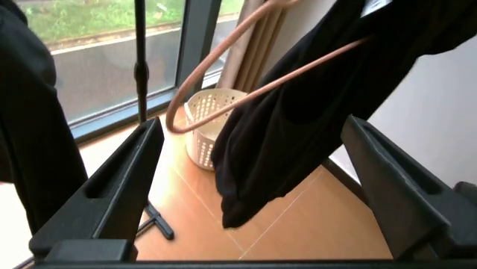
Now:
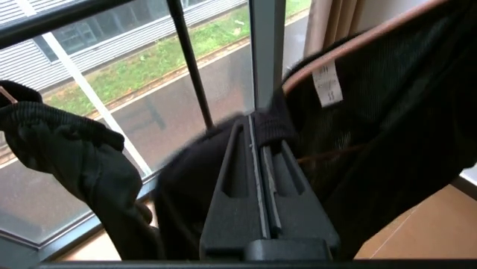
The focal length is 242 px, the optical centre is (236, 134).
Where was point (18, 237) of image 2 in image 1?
out of view
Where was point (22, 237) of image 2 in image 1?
out of view
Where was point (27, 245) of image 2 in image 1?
out of view
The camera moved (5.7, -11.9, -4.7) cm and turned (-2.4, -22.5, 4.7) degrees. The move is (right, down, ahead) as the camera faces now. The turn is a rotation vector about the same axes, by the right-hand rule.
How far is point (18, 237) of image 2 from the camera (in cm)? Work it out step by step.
In image 1: out of view, so can't triangulate
Depth ~ 115.8 cm
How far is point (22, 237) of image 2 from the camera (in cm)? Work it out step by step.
In image 1: out of view, so can't triangulate
Depth ~ 120.4 cm
